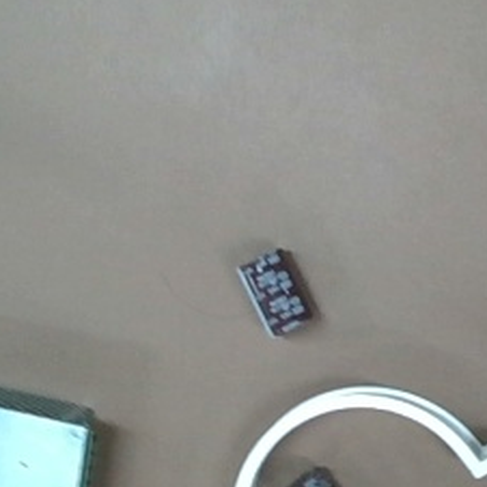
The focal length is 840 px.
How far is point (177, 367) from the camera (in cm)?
52.3
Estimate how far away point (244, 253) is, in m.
0.51
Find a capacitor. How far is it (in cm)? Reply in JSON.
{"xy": [279, 291], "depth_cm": 48.7}
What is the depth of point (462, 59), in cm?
49.2
